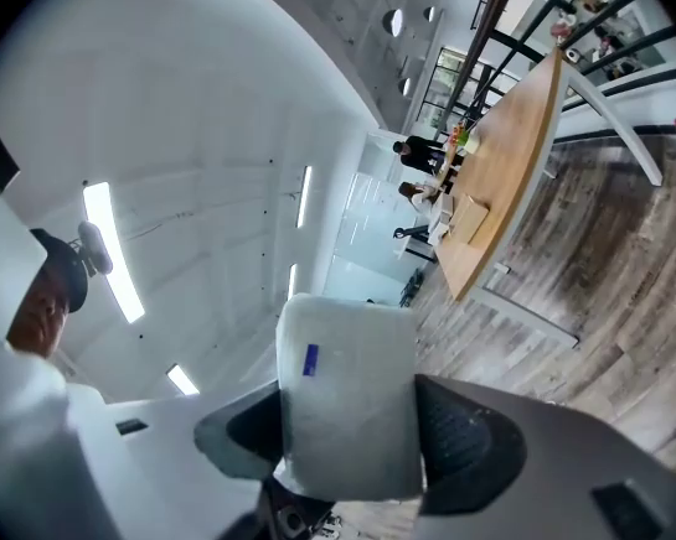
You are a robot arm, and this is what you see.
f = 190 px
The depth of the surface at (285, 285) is 5.424 m.
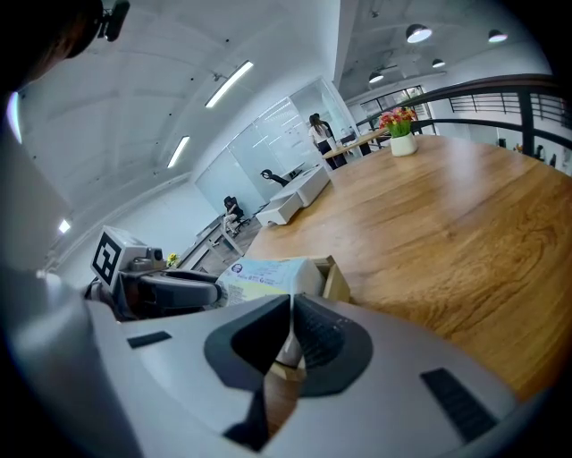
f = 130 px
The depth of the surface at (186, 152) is 3.351 m.
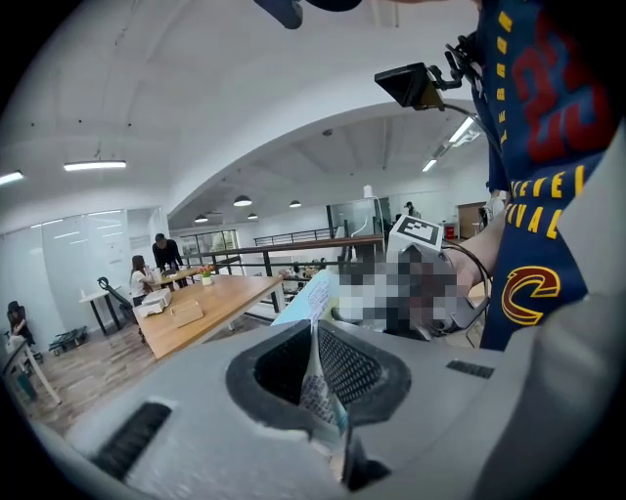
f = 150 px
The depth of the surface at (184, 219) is 4.873 m.
